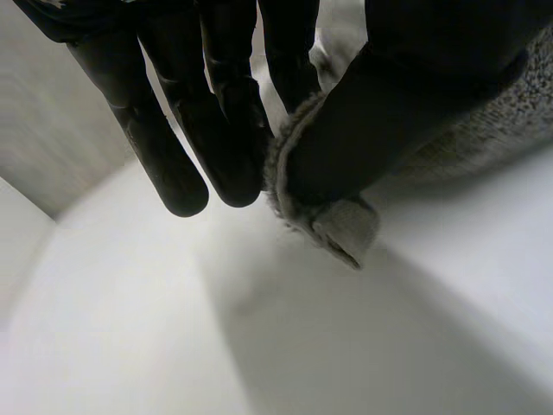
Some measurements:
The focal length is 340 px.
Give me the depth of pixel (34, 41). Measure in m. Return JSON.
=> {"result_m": 0.546}
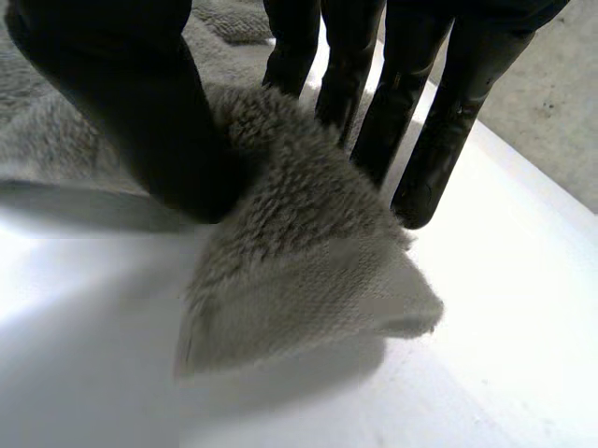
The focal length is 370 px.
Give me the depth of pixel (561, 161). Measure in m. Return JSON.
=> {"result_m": 0.565}
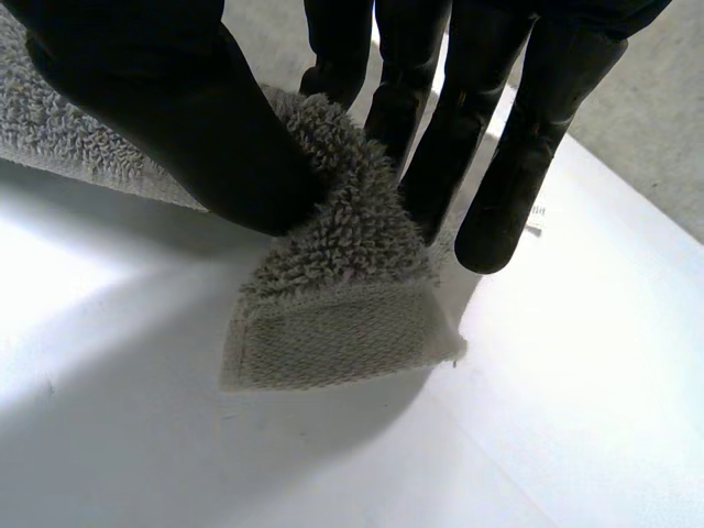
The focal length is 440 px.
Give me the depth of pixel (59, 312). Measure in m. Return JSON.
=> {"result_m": 0.128}
